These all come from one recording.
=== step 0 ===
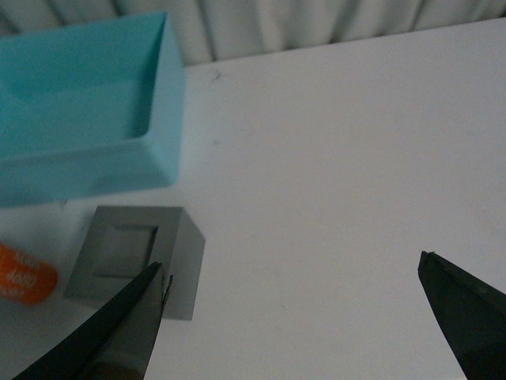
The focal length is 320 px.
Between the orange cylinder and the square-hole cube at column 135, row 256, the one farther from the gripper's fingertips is the orange cylinder.
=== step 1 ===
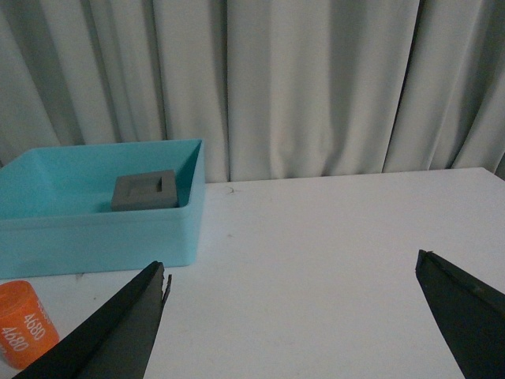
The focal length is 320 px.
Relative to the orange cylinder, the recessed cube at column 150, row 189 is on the right in the image.
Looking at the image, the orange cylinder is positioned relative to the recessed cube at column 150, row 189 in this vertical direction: down.
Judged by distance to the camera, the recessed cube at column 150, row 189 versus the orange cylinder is farther.
